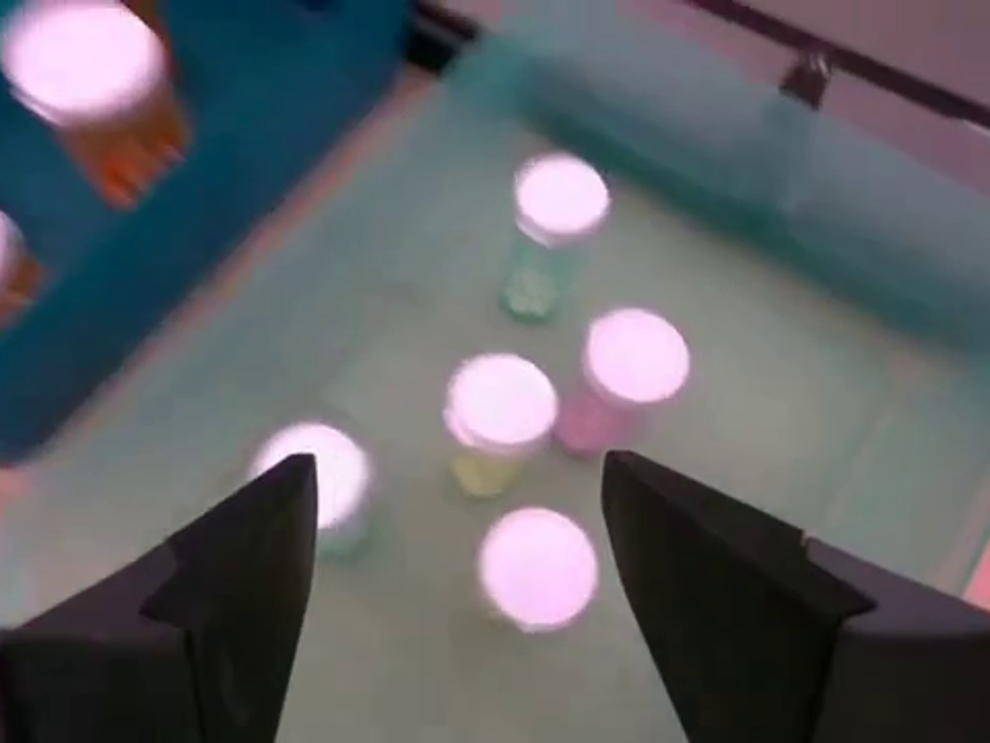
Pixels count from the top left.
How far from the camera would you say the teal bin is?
23.2 cm

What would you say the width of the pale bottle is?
2.8 cm

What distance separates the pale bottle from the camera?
16.2 cm

